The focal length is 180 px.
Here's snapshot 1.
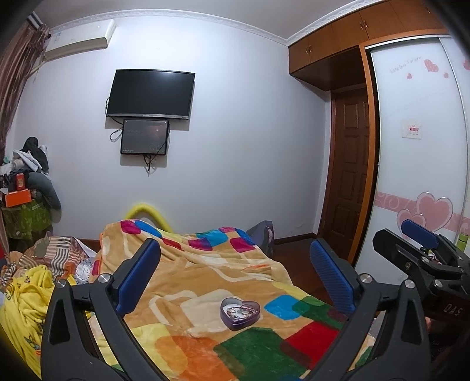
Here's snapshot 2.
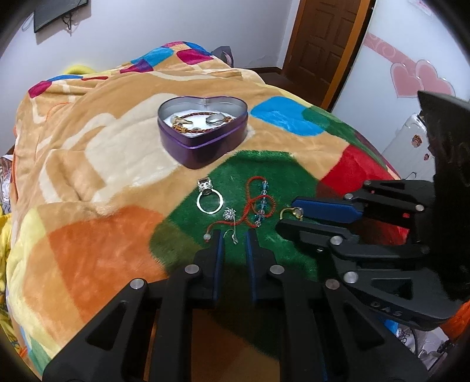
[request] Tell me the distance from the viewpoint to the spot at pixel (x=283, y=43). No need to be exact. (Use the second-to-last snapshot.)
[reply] Estimated at 1.6 m.
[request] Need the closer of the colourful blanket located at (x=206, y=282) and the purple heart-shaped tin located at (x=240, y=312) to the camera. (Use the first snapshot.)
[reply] That would be the purple heart-shaped tin.
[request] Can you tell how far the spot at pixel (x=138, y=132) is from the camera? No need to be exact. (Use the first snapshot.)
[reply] Depth: 1.3 m.
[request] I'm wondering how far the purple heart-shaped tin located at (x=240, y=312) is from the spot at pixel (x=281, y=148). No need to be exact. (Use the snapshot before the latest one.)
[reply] They're about 1.8 m apart.
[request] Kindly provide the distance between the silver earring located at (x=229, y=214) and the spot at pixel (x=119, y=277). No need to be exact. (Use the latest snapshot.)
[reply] Roughly 0.1 m in a straight line.
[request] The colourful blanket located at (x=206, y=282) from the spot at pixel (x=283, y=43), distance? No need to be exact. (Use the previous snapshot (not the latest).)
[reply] Looks like 2.5 m.
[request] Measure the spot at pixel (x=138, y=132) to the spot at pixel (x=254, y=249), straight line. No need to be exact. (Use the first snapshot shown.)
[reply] 1.2 m
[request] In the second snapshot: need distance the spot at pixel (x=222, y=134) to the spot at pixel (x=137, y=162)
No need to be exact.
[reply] approx 0.1 m
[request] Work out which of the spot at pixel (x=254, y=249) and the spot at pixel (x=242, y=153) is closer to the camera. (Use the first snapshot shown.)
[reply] The spot at pixel (x=254, y=249) is closer to the camera.
